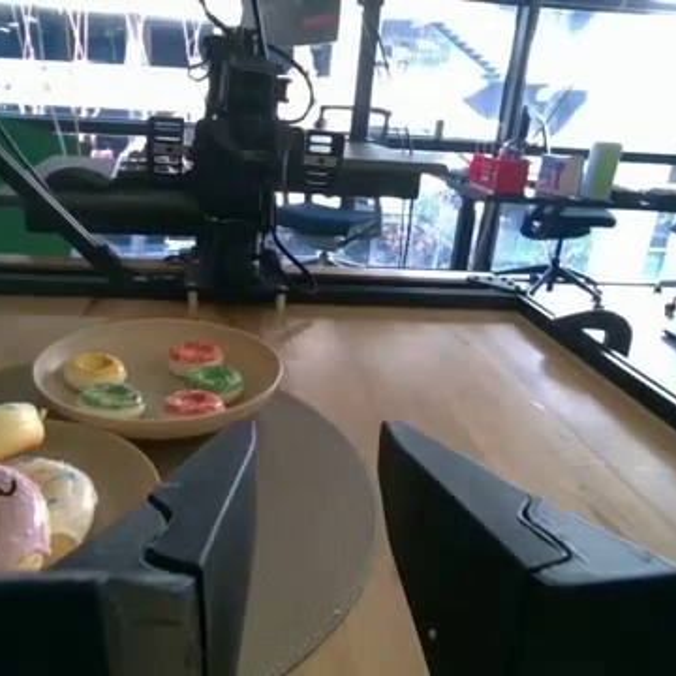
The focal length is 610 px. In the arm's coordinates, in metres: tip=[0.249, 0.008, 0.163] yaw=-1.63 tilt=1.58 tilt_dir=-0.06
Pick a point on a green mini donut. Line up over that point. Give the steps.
Green mini donut: pixel (215, 378)
Where the gripper would land: below the picture
Gap right in the picture ≈ -0.051 m
Gap up in the picture ≈ 0.353 m
Picture right, in the arm's axes = (cos(yaw), sin(yaw)) = (cos(-1.63), sin(-1.63)) = (-0.059, -0.998)
Picture up, in the arm's axes = (-sin(yaw), cos(yaw)) = (0.998, -0.059)
Move = gap right · picture right + gap up · picture up = -0.051 · (-0.059, -0.998) + 0.353 · (0.998, -0.059) = (0.355, 0.030) m
Goal = tip + move = (0.249, 0.008) + (0.355, 0.030) = (0.604, 0.038) m
Length of the move = √(0.355² + 0.030²) = 0.356 m
Lined up already (within 0.02 m)? 0.356 ≥ 0.02, so no
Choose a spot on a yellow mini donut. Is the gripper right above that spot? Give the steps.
Yellow mini donut: pixel (94, 367)
Where the gripper would land: below the picture
Gap right in the picture ≈ -0.150 m
Gap up in the picture ≈ 0.365 m
Picture right, in the arm's axes = (cos(yaw), sin(yaw)) = (cos(-1.63), sin(-1.63)) = (-0.059, -0.998)
Picture up, in the arm's axes = (-sin(yaw), cos(yaw)) = (0.998, -0.059)
Move = gap right · picture right + gap up · picture up = -0.150 · (-0.059, -0.998) + 0.365 · (0.998, -0.059) = (0.373, 0.128) m
Goal = tip + move = (0.249, 0.008) + (0.373, 0.128) = (0.622, 0.136) m
Length of the move = √(0.373² + 0.128²) = 0.394 m
Lined up (within 0.02 m)? 0.394 ≥ 0.02, so no
